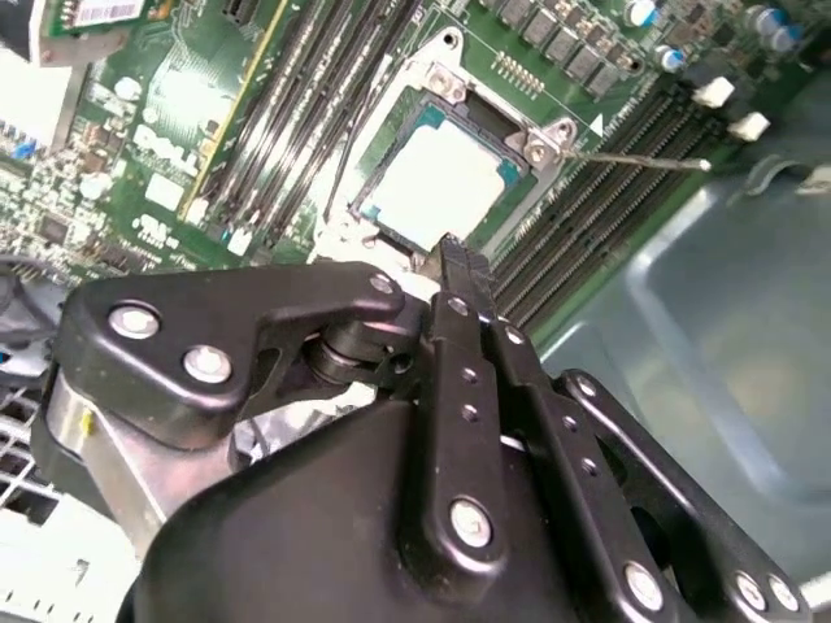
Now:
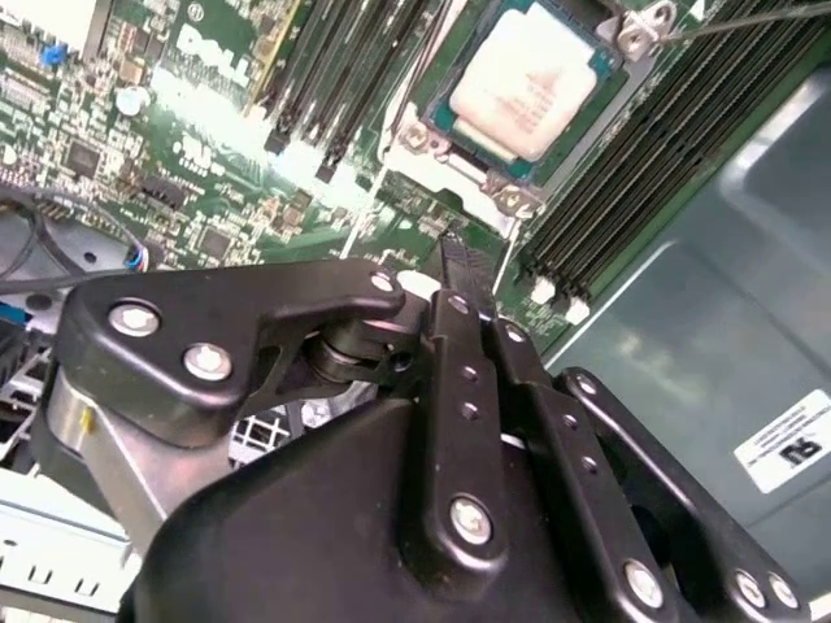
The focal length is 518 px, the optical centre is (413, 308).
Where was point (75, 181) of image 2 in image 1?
[47, 247]
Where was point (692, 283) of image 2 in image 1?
[592, 367]
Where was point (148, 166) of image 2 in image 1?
[111, 238]
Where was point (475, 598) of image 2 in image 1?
on the gripper
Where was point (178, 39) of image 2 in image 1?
[135, 136]
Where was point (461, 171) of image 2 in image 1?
[387, 256]
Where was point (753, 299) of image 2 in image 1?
[631, 392]
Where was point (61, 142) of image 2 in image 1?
[34, 215]
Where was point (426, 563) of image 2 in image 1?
on the gripper
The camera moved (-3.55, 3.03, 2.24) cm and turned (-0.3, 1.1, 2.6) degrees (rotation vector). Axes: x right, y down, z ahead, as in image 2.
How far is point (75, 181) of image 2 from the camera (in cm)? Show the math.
Match in image 1: (47, 247)
Lens distortion: small
Corrected for the turn = (47, 247) rotated by (0.3, -1.1, -2.6) degrees = (29, 261)
Disparity in y = 261 - 181 = 80 px
Pixels from centre = 261 - 308 = -47 px
Depth = (focal length · move down - pixels from centre · move ahead) / disparity = (518 · 3.03 - (-47) · 2.24) / 80 = (1569.54 - (-105.28)) / 80 = 1674.82 / 80 = 20.9 cm
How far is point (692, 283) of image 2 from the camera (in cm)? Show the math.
Match in image 1: (592, 367)
Lens distortion: small
Corrected for the turn = (592, 367) rotated by (0.3, -1.1, -2.6) degrees = (583, 356)
Disparity in x = 583 - 692 = -109 px
Pixels from centre = 583 - 413 = 170 px
Depth = (focal length · move right - pixels from centre · move ahead) / disparity = (518 · (-3.55) - 170 · 2.24) / (-109) = (-1838.9 - 380.8) / (-109) = -2219.7 / (-109) = 20.4 cm
